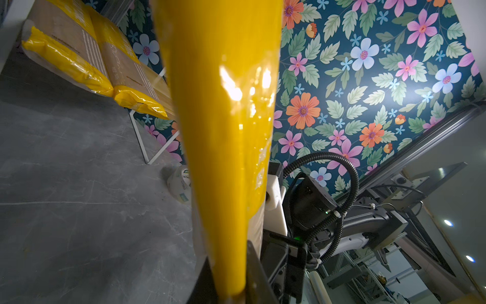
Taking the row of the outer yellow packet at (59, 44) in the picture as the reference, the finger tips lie below it.
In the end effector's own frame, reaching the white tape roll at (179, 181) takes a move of 14.4 cm to the left, 18.7 cm down and 33.1 cm forward.
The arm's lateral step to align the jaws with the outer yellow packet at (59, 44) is 19.1 cm to the left.
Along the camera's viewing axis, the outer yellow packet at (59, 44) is 18.9 cm out.
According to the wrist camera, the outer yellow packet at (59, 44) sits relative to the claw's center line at 10.5 cm up.
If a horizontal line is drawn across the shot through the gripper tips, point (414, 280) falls below it.
